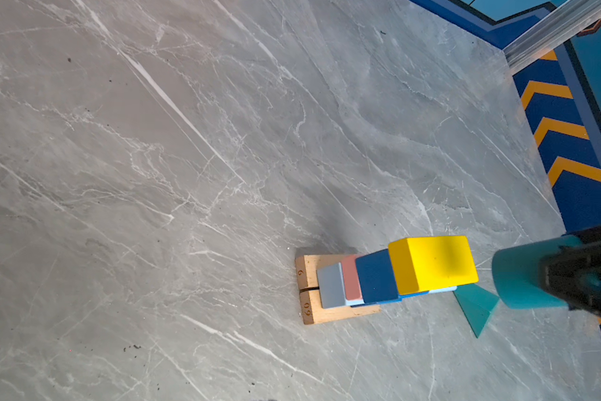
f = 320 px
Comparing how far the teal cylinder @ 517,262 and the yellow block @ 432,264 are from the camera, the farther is the yellow block.
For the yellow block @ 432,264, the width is 1.1 inches.
